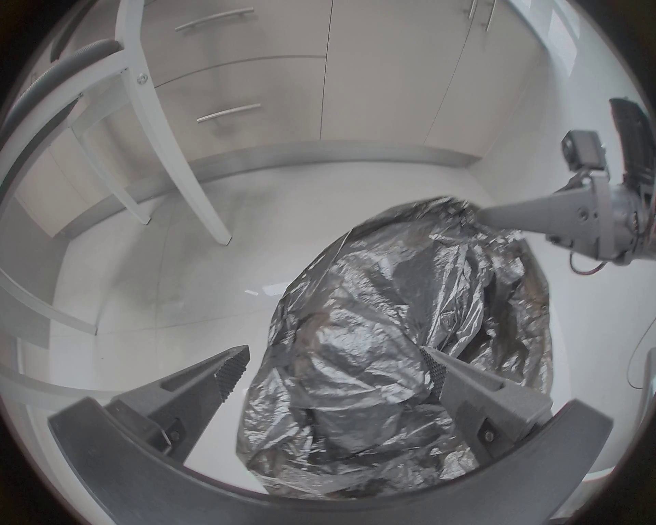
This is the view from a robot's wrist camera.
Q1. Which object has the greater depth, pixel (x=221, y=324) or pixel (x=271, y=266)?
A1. pixel (x=271, y=266)

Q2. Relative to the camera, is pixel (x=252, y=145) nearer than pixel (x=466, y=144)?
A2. yes

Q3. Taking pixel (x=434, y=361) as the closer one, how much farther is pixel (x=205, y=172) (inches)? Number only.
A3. 15.3

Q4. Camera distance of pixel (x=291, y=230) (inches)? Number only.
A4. 16.6

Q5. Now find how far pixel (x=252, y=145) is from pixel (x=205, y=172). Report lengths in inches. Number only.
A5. 8.0

